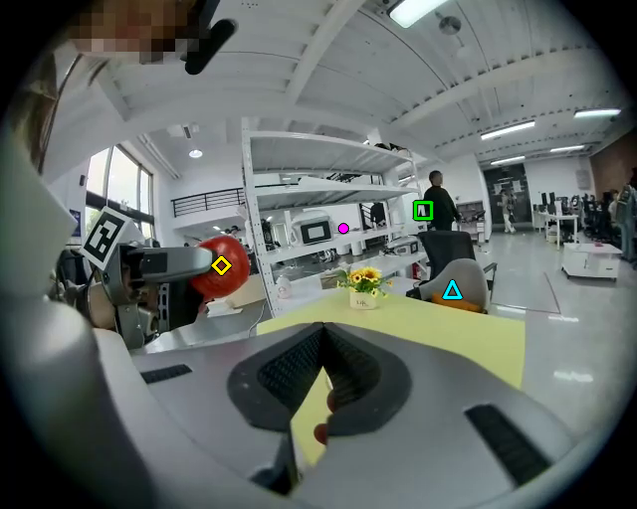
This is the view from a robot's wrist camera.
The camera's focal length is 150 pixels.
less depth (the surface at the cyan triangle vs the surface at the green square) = surface at the cyan triangle
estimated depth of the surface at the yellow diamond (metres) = 0.14
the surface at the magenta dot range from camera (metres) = 4.47
